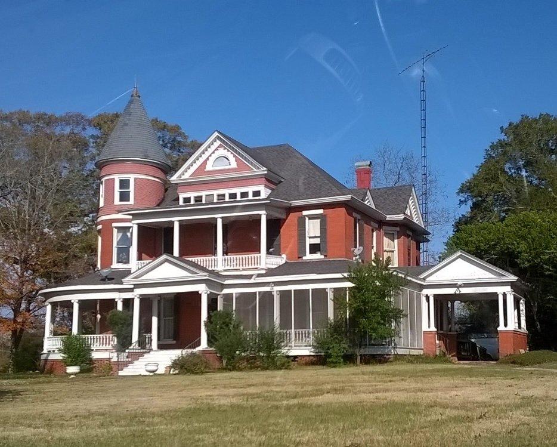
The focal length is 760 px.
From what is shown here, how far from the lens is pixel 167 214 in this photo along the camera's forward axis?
121 feet

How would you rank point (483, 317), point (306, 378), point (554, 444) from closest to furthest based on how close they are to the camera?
point (554, 444)
point (306, 378)
point (483, 317)

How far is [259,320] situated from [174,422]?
69.4 feet

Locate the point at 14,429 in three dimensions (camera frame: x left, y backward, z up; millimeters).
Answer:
(4564, -13102, -3550)

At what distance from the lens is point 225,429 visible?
1223 centimetres

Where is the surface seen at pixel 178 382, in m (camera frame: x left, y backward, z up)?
(3.13, -23.66, -4.94)

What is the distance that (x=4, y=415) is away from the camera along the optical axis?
15.2m

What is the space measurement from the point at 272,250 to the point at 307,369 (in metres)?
8.82

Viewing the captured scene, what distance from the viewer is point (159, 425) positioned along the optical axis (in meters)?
13.0

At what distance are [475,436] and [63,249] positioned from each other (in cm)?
4007

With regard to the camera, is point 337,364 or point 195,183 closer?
point 337,364

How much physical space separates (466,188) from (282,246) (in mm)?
19962

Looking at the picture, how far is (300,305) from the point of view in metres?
33.7

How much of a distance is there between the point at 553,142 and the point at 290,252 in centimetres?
2378

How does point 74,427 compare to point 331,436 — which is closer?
point 331,436

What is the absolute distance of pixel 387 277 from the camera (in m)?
29.2

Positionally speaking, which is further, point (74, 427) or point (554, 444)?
point (74, 427)

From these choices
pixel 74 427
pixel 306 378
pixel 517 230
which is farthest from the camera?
pixel 517 230

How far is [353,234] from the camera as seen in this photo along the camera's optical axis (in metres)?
36.1

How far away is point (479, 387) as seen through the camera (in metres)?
18.1

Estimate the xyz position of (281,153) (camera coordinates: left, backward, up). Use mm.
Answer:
(-178, -41188, 3817)

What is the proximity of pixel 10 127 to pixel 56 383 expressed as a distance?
1283 inches

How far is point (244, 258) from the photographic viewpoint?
35156 millimetres
